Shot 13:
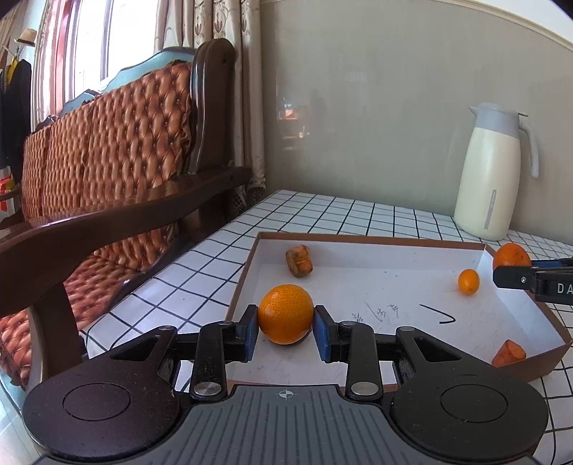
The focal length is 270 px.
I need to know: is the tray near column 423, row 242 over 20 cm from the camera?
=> Yes
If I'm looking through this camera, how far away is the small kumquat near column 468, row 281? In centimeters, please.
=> ~27.2 cm
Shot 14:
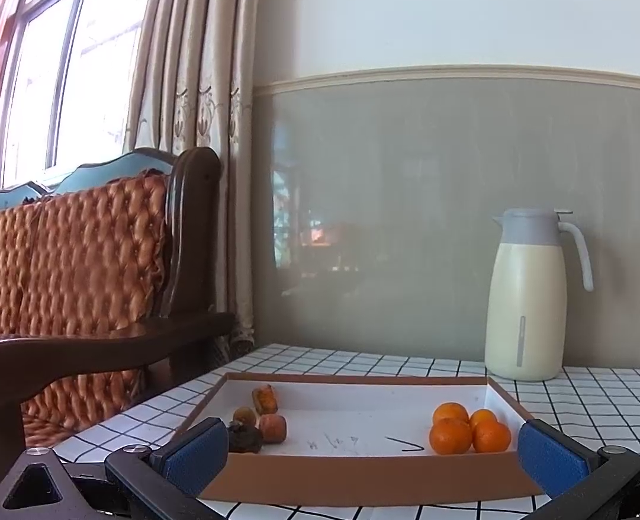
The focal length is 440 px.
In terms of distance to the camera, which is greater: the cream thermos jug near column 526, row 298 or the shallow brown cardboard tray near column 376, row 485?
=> The cream thermos jug
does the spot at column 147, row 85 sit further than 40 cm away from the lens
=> Yes
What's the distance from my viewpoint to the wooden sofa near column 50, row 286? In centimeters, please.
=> ~89.5 cm
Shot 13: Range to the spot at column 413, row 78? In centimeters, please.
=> ~47.1 cm
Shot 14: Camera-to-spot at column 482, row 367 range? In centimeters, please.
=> ~70.6 cm
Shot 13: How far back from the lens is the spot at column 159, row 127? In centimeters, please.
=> ~52.9 cm
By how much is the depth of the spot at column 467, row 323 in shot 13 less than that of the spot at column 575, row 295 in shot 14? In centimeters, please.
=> 47.4 cm
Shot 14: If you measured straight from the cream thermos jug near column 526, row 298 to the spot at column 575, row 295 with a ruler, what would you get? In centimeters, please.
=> ~17.8 cm
